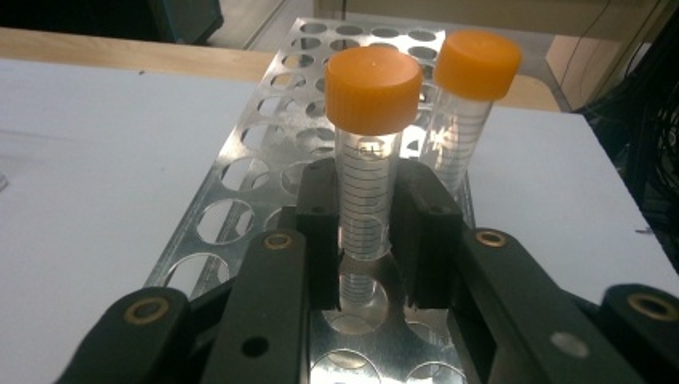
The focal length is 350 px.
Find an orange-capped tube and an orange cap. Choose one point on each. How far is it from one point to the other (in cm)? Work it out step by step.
Orange-capped tube: pixel (380, 92), depth ~ 6.4 cm
Orange cap: pixel (479, 56), depth ~ 8.8 cm
Difference in the image plane ~ 3.2 cm
Depth difference = 8.8 - 6.4 = 2.4 cm
Total distance = sqrt(difference in the image plane**2 + depth difference**2) = sqrt(3.2**2 + 2.4**2) = 4.0 cm
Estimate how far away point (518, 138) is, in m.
0.28
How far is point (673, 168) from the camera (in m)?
1.07
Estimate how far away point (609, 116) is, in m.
1.13
